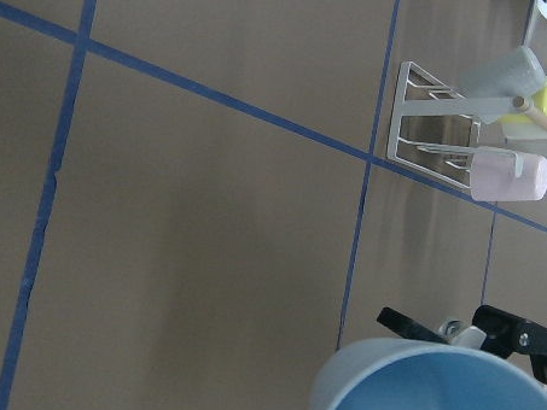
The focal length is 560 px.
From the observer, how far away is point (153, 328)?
19.65 inches

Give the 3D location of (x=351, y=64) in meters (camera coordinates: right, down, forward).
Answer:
(0.094, -0.168, 0.666)

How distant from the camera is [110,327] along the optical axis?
1.538 ft

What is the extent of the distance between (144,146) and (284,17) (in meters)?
0.216

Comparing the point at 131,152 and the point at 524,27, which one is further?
the point at 524,27

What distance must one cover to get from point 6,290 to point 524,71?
0.582 meters

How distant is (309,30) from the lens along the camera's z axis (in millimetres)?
610

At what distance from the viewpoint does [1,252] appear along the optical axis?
1.321 ft

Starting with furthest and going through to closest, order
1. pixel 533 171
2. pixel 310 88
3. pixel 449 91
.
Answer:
pixel 449 91 → pixel 533 171 → pixel 310 88

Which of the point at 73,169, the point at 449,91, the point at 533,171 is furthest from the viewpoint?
the point at 449,91

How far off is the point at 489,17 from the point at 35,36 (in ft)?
2.481

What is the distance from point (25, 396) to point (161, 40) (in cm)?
30.2

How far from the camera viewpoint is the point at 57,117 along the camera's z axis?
422 millimetres

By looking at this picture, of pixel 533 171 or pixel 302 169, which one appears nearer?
pixel 302 169

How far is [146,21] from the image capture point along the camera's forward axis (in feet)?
1.534

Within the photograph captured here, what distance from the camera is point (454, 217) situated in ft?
2.893

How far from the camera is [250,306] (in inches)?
22.91

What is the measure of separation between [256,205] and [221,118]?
9.9cm

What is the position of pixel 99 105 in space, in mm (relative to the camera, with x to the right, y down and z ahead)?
(-137, -79, 445)

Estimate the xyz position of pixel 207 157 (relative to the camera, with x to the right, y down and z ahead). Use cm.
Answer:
(-6.2, -4.5, 52.5)

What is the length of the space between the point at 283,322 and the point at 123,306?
0.203 meters

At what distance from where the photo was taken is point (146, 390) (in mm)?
500

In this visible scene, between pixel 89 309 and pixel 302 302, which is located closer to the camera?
pixel 89 309
